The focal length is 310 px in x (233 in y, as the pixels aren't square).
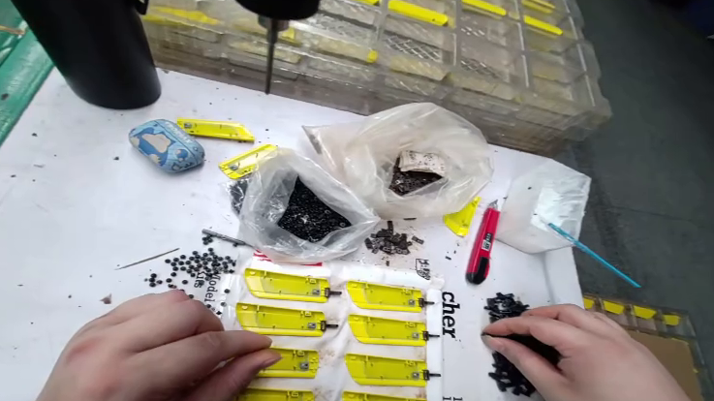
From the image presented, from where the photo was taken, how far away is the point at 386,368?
23.3 cm

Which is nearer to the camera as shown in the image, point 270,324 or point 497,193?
point 270,324

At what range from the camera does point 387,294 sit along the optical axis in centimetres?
28.0

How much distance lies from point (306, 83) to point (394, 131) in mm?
145

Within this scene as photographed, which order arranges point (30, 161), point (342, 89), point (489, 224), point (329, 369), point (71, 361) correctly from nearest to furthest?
point (71, 361), point (329, 369), point (30, 161), point (489, 224), point (342, 89)

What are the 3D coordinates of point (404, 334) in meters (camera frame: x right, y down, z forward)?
(0.046, 0.161, 0.260)

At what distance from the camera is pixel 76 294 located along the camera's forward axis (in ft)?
0.62

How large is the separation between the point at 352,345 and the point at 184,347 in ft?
0.51

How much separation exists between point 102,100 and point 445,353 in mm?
455

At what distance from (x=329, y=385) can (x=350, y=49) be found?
1.380 ft

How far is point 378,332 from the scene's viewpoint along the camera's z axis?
253mm

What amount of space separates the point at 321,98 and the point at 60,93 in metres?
0.27

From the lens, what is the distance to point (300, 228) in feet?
0.94

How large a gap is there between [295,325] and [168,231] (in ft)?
0.51

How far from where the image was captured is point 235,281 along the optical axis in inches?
9.36

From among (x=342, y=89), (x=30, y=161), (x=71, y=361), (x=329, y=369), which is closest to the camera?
(x=71, y=361)

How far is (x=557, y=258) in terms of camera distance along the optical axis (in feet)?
1.28

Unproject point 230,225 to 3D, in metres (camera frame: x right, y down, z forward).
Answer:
(-0.115, 0.028, 0.269)

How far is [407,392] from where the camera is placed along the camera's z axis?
0.23 m

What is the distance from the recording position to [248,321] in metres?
0.22

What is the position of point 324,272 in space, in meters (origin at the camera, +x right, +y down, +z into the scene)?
(-0.029, 0.086, 0.268)

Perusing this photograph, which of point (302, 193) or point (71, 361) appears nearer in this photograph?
point (71, 361)

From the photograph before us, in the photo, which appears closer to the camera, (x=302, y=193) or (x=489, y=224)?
(x=302, y=193)
